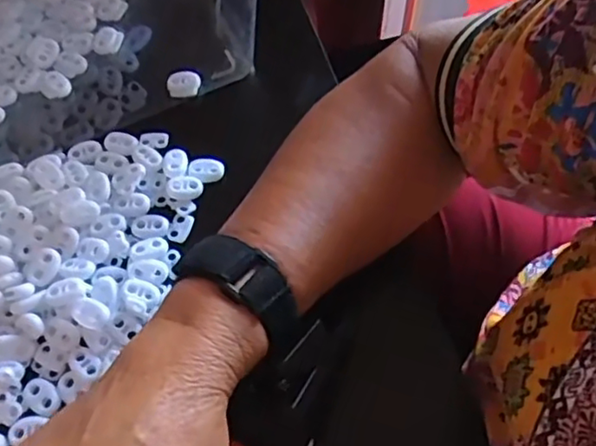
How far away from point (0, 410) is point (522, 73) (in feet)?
1.009

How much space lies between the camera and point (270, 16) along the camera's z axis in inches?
16.72

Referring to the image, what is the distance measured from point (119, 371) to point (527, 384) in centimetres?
17.0

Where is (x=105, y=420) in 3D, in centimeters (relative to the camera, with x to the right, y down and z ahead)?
(-6.9, 7.1, 22.5)

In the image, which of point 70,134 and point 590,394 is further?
point 70,134

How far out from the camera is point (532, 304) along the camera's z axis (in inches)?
11.41

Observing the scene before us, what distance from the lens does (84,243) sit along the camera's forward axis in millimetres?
371

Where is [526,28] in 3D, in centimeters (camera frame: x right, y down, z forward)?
(10.0, -8.5, 27.6)

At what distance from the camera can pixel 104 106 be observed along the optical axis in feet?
1.372

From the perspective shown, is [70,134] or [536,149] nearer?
[536,149]

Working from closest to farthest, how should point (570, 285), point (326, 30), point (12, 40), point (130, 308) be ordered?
point (570, 285), point (130, 308), point (12, 40), point (326, 30)

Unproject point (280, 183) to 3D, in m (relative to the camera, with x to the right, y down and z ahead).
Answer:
(-0.009, -0.019, 0.305)

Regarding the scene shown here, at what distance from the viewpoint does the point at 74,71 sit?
439mm

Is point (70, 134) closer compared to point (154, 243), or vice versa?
point (154, 243)

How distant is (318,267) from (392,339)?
10.8 centimetres

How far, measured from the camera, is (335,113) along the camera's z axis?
32.4 centimetres

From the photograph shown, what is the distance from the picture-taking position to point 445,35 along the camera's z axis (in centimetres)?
33.5

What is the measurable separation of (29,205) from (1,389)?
4.27 inches

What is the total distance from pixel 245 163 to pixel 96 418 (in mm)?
292

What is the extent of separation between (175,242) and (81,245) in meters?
0.054

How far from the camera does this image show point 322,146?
0.315m

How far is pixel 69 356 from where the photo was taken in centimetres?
34.3

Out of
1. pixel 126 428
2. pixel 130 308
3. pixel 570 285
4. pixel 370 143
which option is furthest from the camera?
pixel 130 308
